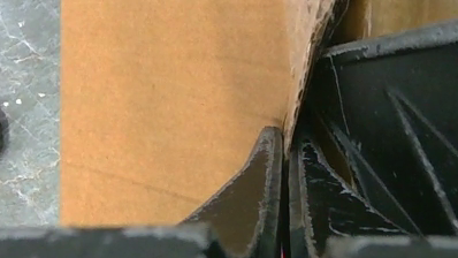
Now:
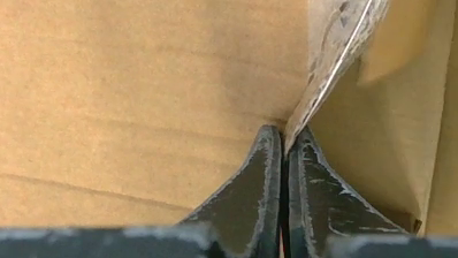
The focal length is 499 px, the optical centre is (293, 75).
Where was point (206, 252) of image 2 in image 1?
on the gripper
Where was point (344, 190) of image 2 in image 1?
on the gripper
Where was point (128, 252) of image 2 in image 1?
on the gripper
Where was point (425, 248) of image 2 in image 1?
on the gripper
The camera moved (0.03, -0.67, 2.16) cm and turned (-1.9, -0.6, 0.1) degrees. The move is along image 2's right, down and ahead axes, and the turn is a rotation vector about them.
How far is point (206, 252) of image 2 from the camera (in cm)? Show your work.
Match in image 1: it moves with the camera, so can't triangulate
Depth ≈ 3.5 cm
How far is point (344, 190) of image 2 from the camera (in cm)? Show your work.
Match in image 1: it moves with the camera, so can't triangulate
Depth ≈ 9.6 cm
